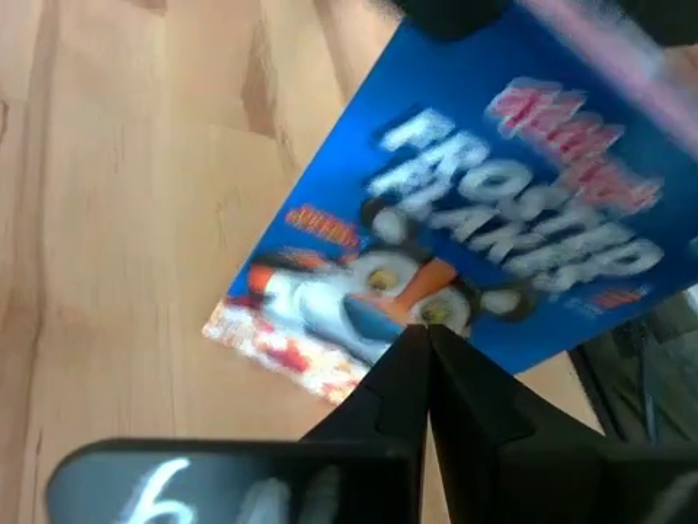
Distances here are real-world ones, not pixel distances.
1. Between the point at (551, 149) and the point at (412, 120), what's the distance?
2.5 centimetres.
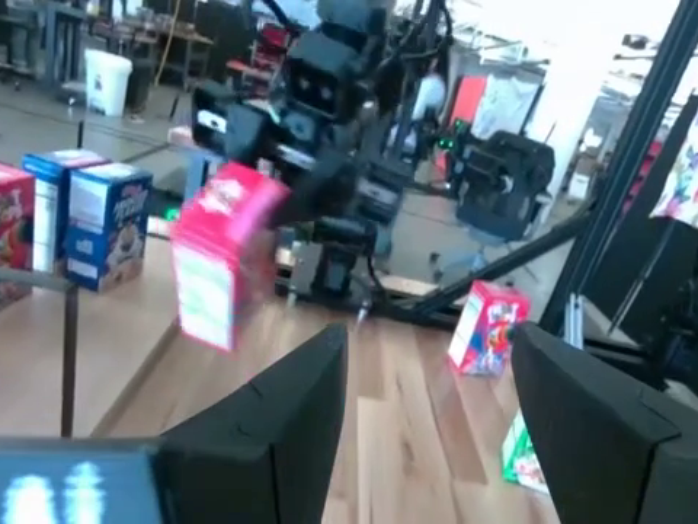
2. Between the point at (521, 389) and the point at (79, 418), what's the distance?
36.2 centimetres.
